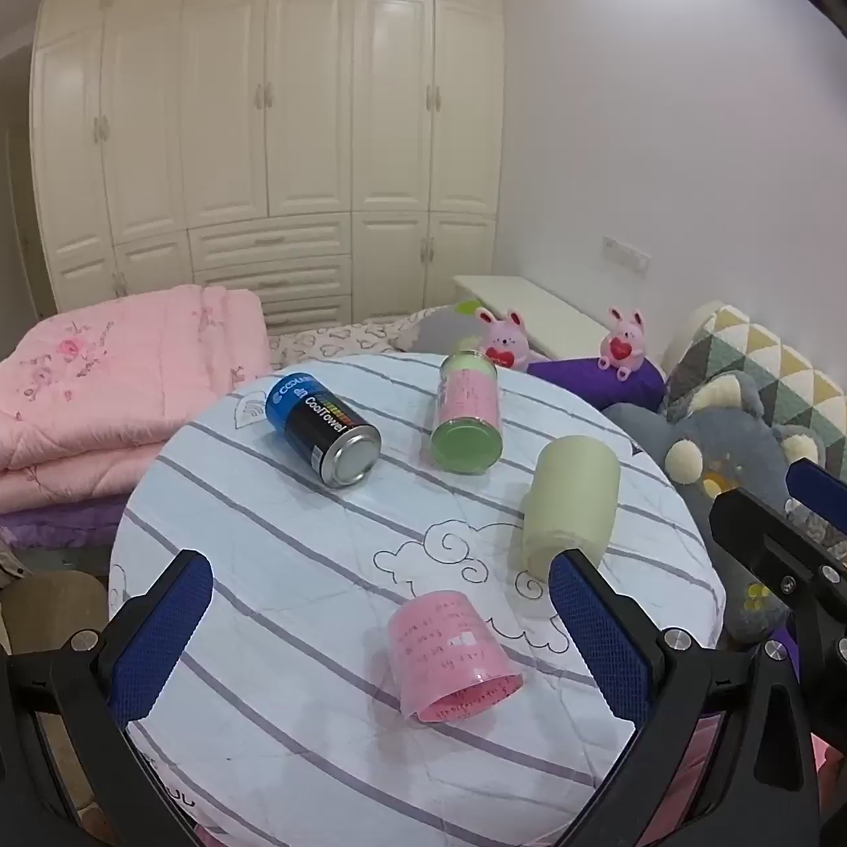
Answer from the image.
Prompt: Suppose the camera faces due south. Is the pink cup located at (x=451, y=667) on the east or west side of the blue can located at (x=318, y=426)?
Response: West

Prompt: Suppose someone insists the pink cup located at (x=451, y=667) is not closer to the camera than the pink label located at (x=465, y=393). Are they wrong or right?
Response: Wrong

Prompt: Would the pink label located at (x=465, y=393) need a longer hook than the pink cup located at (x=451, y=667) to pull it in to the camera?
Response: Yes

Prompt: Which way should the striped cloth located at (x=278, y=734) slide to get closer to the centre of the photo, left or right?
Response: Right

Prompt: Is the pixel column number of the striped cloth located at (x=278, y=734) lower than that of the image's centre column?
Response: Yes

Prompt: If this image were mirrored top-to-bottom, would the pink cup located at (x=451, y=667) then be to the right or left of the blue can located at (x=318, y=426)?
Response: Right

